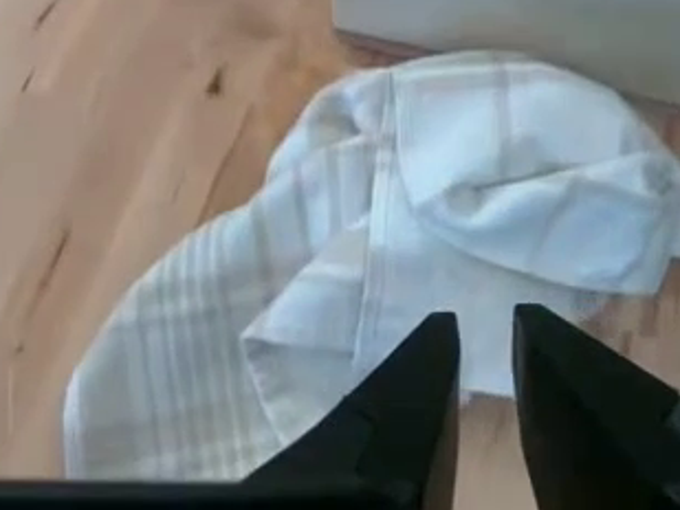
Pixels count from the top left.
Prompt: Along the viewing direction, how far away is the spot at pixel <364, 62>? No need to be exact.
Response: Approx. 45 centimeters

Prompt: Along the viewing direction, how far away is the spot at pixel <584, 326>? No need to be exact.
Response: Approx. 39 centimeters

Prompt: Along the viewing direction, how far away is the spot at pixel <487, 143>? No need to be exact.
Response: Approx. 33 centimeters

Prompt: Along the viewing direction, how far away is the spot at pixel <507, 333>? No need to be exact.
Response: Approx. 35 centimeters

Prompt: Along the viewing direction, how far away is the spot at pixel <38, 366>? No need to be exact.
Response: Approx. 38 centimeters

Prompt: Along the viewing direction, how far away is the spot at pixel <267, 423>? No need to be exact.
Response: Approx. 35 centimeters

